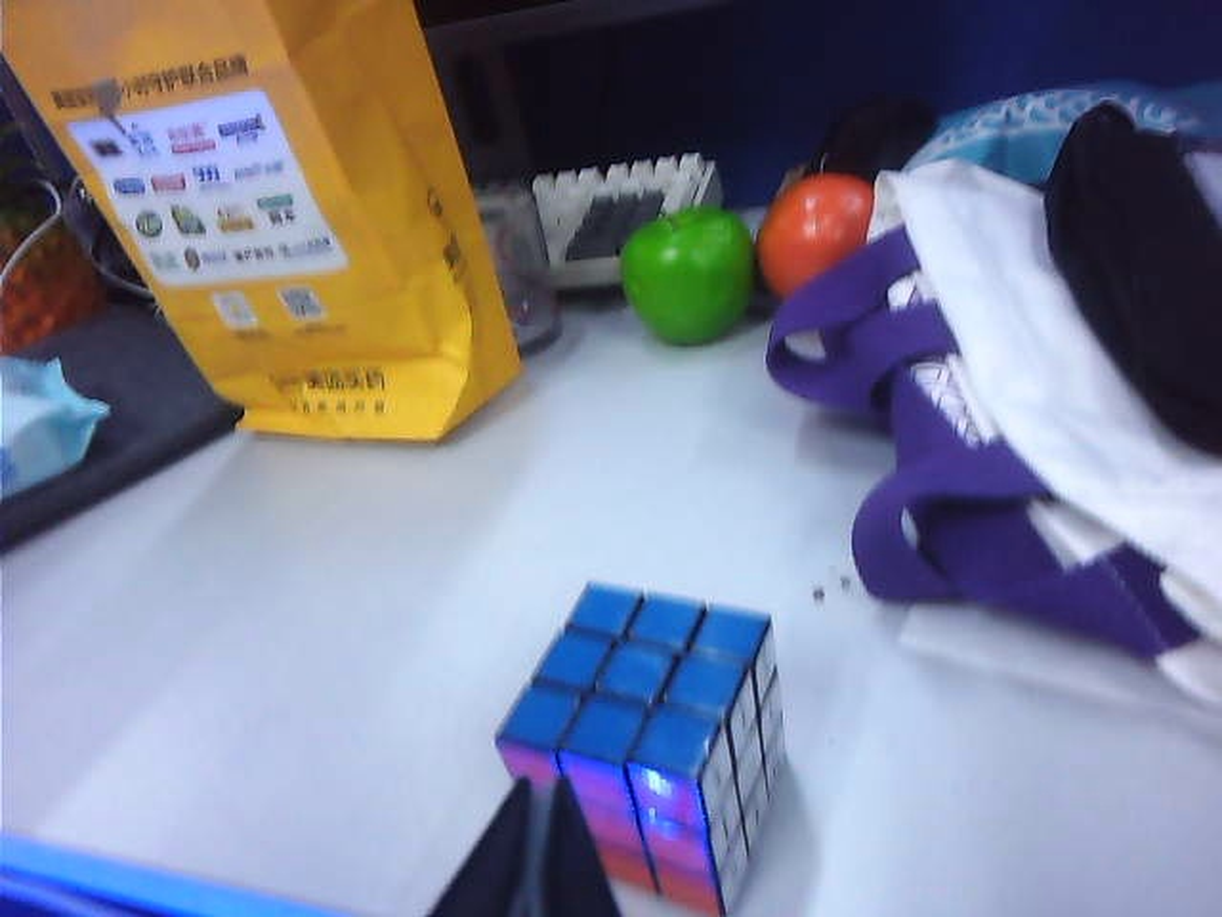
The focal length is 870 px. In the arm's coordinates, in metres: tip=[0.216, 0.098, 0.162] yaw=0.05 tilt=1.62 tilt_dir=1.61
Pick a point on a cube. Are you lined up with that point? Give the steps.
Cube: at (648, 734)
Where the gripper would land if lowered straight down: below the picture
Offset right in the picture ≈ -0.004 m
Offset up in the picture ≈ 0.089 m
Picture right, in the arm's axes = (cos(yaw), sin(yaw)) = (cos(0.05), sin(0.05)) = (0.999, 0.050)
Picture up, in the arm's axes = (-sin(yaw), cos(yaw)) = (-0.050, 0.999)
Move = offset right · picture right + offset up · picture up = -0.004 · (0.999, 0.050) + 0.089 · (-0.050, 0.999) = (-0.008, 0.089) m
Goal = tip + move = (0.216, 0.098) + (-0.008, 0.089) = (0.208, 0.187) m
Distance to move = √((-0.008)² + 0.089²) = 0.089 m
Lined up (within 0.02 m)? 0.089 ≥ 0.02, so no
